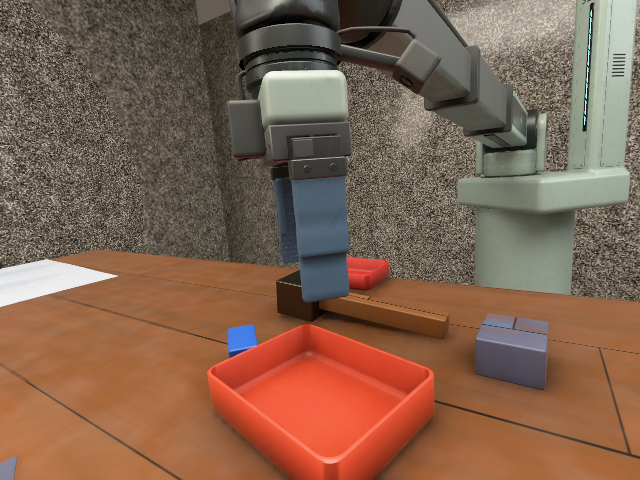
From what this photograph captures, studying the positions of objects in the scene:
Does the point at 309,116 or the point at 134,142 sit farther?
the point at 134,142

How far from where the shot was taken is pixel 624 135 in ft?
2.887

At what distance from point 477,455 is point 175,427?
210mm

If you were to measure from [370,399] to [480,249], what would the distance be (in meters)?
0.972

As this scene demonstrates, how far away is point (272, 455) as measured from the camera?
0.214 metres

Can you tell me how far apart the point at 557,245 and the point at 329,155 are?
3.394 ft

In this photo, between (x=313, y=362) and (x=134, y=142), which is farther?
(x=134, y=142)

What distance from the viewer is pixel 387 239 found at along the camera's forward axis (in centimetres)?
236.3

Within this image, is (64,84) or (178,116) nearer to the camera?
(64,84)

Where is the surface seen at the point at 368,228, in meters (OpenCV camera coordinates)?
(0.337, -0.080, 2.422)

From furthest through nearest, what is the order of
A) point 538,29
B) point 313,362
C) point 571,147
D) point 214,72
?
point 214,72
point 538,29
point 571,147
point 313,362

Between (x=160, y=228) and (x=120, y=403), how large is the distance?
2.142m

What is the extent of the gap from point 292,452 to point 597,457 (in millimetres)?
180

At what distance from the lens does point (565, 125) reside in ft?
5.692

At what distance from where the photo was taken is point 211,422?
0.262 metres

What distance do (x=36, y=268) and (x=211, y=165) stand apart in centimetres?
182.9

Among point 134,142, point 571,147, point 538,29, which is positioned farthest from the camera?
point 134,142

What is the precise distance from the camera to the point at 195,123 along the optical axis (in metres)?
2.443

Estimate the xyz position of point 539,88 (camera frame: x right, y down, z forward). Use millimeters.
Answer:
(1109, -766, 1761)

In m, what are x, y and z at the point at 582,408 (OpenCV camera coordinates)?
(0.186, 0.119, 0.247)

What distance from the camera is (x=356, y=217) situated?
2455mm

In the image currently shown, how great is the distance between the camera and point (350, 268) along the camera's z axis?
0.624 metres

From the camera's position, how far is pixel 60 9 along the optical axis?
5.727 ft
